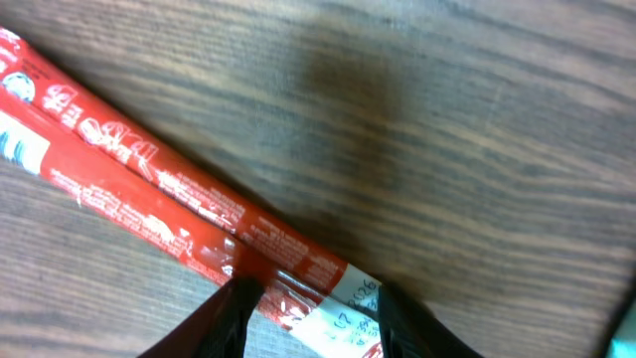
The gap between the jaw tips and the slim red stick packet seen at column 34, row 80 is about 3.9 inches.
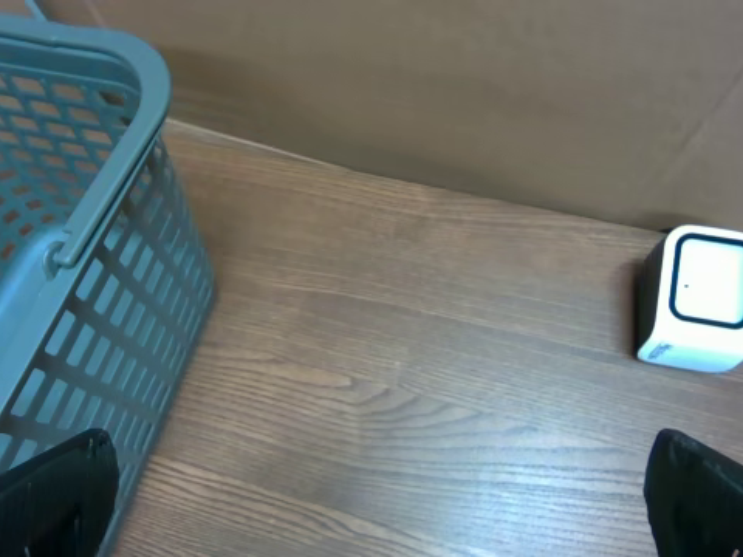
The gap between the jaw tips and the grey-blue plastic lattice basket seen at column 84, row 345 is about 11.4 inches.
